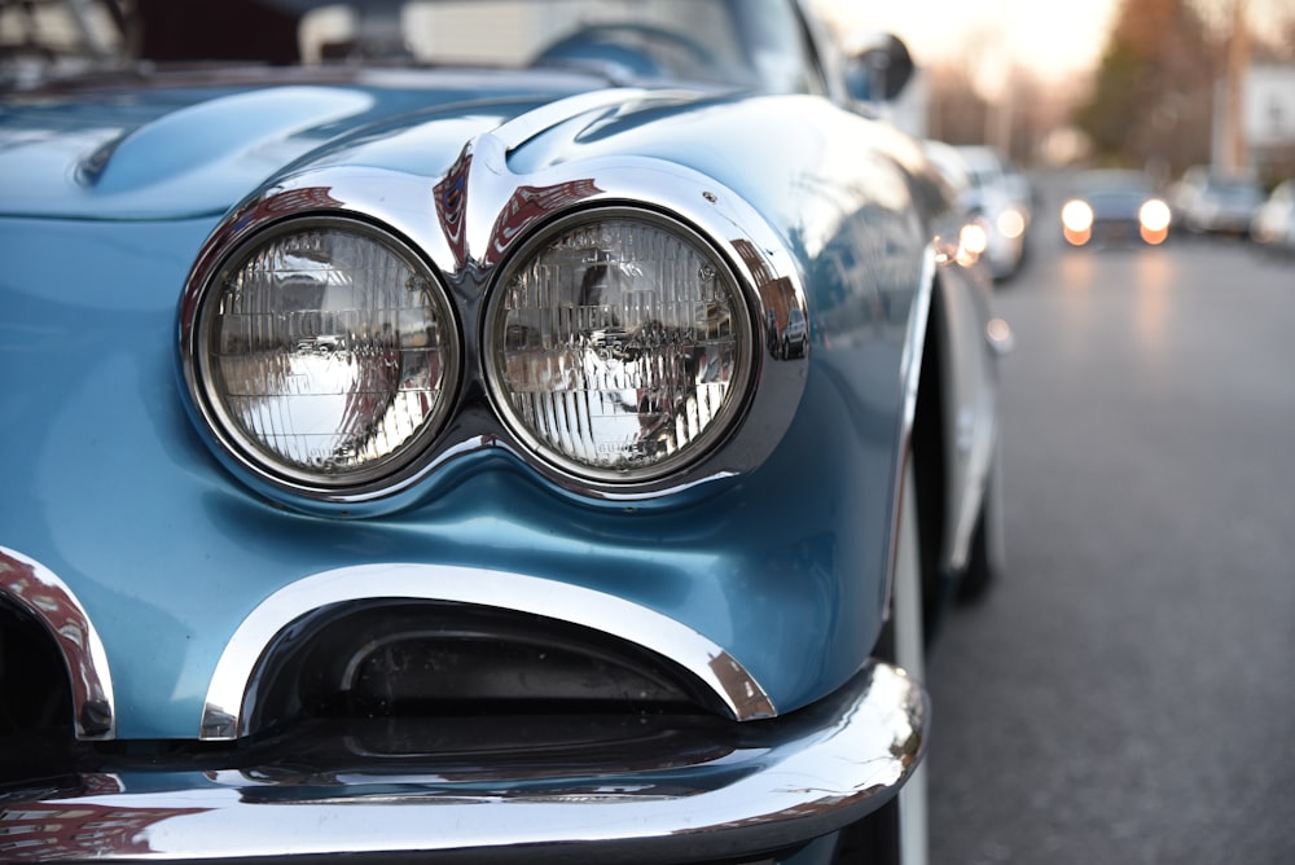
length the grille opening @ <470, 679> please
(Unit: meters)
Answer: 0.261 m
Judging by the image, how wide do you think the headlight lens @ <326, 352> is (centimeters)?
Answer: 14.3 cm
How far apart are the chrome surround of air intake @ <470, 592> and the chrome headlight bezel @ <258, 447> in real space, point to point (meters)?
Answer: 0.144 m
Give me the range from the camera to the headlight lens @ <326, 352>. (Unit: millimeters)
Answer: 1195 mm
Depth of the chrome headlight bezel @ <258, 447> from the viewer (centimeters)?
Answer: 120.1 cm
